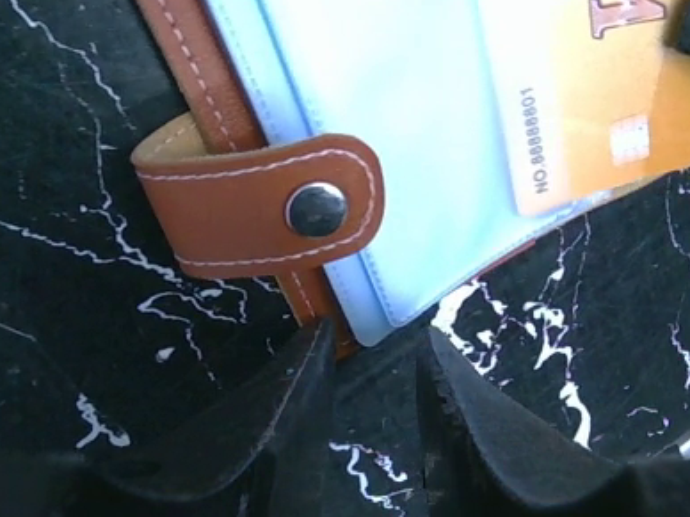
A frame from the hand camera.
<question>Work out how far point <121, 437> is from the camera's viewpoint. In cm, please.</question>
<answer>Point <121, 437> sits about 14.4 centimetres away.</answer>
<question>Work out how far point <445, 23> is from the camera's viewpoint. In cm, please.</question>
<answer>Point <445, 23> sits about 12.5 centimetres away.</answer>
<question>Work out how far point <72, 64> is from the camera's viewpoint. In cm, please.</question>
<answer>Point <72, 64> sits about 11.2 centimetres away.</answer>
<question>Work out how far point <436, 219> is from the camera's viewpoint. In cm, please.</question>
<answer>Point <436, 219> sits about 13.7 centimetres away.</answer>
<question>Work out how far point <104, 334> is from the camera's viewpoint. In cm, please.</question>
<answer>Point <104, 334> sits about 13.3 centimetres away.</answer>
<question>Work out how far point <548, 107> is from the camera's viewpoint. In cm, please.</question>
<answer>Point <548, 107> sits about 14.0 centimetres away.</answer>
